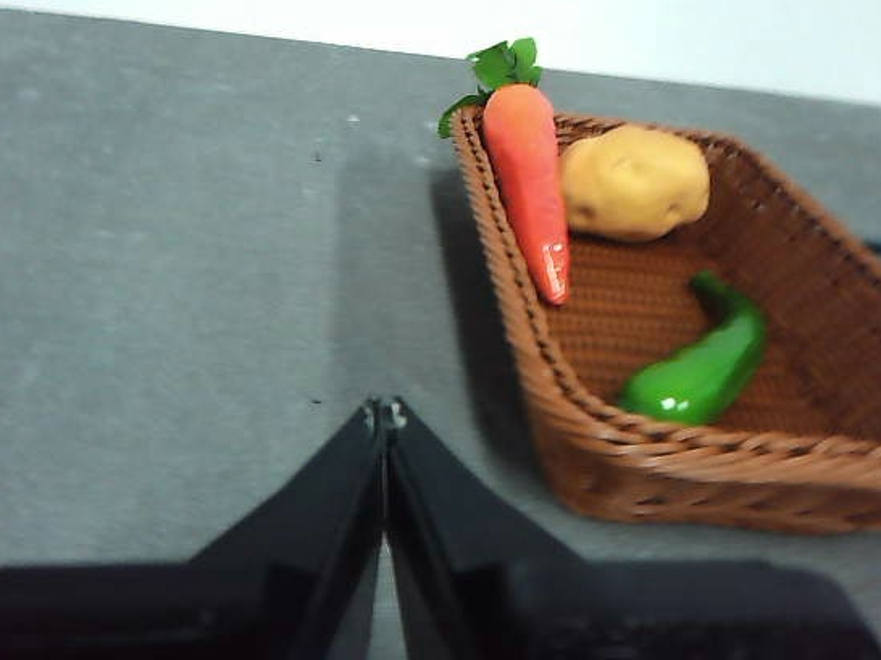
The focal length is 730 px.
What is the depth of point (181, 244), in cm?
38.6
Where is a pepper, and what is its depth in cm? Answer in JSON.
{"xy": [704, 363], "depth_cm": 29.6}
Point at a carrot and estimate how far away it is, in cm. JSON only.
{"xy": [530, 186], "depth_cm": 38.9}
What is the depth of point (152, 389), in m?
0.295
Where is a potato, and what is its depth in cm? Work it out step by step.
Pixel: (634, 183)
Opposite edges: (634, 125), (634, 241)
Size in pixels = 241 - 125 = 116 px
Physical size ≈ 6.7 cm
Depth = focal length × physical size / size in pixels = 730 × 6.7 / 116 = 42.2 cm
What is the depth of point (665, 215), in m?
0.415
